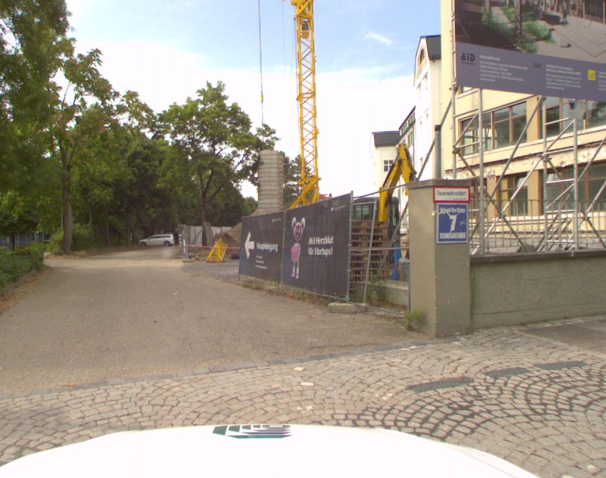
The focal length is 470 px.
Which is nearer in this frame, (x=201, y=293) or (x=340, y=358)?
(x=340, y=358)

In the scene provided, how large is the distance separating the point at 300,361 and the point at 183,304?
4830mm

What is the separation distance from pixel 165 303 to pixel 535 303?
268 inches

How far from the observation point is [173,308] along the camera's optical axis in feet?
29.6

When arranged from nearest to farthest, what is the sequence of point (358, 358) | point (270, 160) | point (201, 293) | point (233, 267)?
point (358, 358) < point (201, 293) < point (233, 267) < point (270, 160)

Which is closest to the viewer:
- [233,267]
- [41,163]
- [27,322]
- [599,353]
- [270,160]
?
[599,353]

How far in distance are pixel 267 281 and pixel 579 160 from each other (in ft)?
65.9

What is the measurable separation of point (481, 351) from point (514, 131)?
2770 centimetres

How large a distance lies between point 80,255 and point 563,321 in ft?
91.3

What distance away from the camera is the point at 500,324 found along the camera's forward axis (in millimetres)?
6895

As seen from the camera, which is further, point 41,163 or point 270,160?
point 270,160

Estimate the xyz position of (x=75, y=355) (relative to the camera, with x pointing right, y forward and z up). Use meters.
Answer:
(-2.82, 5.48, -1.41)

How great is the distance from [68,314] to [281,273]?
485 centimetres

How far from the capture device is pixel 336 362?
17.3 ft

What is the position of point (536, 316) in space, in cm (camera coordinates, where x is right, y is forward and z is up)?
(321, 713, -109)

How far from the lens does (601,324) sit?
719cm

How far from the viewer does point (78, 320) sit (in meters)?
7.74

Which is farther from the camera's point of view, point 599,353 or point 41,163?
point 41,163

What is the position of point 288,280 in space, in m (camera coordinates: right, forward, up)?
(-0.42, 10.98, -0.94)

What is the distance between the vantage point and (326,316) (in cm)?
796

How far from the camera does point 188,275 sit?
17270mm

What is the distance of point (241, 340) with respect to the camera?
20.5 ft

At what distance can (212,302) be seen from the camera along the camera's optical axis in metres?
10.0
